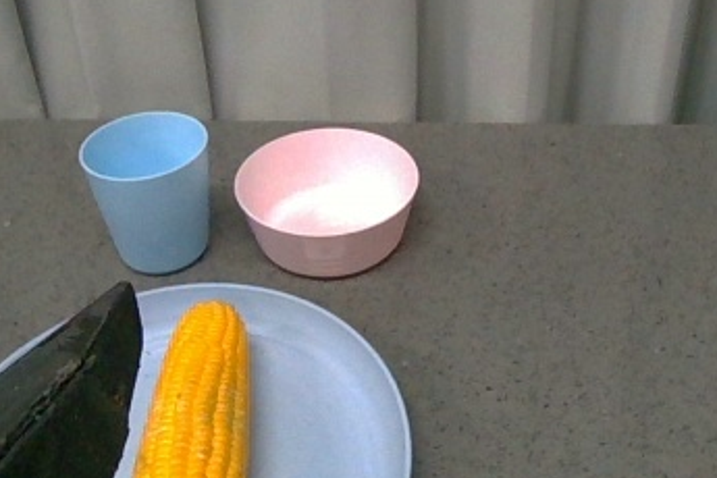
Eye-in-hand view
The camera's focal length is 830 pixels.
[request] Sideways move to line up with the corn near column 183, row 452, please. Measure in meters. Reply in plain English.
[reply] The horizontal offset in the image from the tool tip to the corn near column 183, row 452 is 0.099 m left.
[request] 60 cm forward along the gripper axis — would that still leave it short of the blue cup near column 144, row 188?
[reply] Nope
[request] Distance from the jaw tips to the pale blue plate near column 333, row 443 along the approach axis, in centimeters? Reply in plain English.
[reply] Moving straight along its axis, the tool tip reaches the level of the pale blue plate near column 333, row 443 after 19.4 cm.
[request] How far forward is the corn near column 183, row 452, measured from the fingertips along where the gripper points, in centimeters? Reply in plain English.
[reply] The along-axis distance from the fingertips to the corn near column 183, row 452 works out to 15.6 cm.
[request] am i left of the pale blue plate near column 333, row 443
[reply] Nope
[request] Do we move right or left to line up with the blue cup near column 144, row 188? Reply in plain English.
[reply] With respect to the fingers, the blue cup near column 144, row 188 is located on the left.
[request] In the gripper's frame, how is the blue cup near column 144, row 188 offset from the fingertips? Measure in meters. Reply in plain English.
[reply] The hand-frame displacement from the fingertips to the blue cup near column 144, row 188 is 0.157 m left, 0.207 m down and 0.320 m forward.
